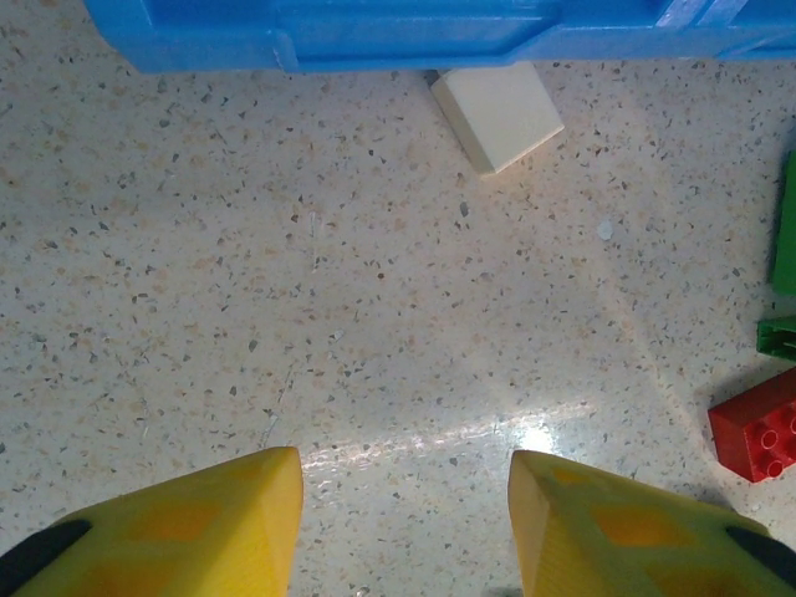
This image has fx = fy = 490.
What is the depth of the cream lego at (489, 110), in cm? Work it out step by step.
True size: about 3.5 cm
Edge pixels: (453, 131), (540, 82)
Apparent size = sqrt((540 - 453)^2 + (131 - 82)^2) = 100 px
Depth = focal length * true size / apparent size = 490 * 3.5 / 100 = 17.1 cm
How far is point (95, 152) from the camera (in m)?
0.16
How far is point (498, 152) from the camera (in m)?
0.17
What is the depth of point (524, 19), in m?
0.13
